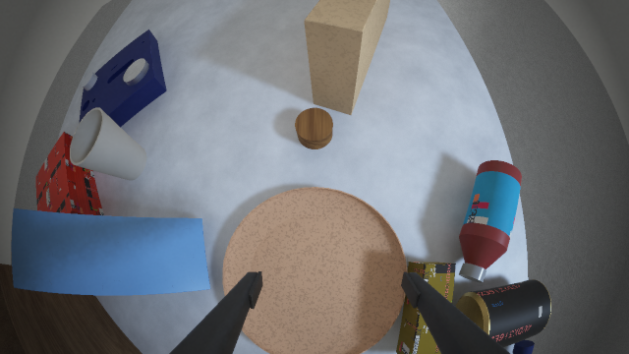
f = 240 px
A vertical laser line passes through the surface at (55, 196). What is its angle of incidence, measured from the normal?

0°

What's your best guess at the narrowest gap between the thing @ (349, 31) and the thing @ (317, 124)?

1.8 cm

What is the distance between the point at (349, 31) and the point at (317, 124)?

11.6 cm

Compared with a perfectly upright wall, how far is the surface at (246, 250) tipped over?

76°

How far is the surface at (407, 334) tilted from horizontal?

90°

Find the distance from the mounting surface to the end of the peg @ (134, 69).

1.2 cm

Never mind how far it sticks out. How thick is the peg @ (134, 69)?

5.2 cm

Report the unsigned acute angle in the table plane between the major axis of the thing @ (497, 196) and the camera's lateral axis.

62°

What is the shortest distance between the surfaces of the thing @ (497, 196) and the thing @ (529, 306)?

0.9 cm

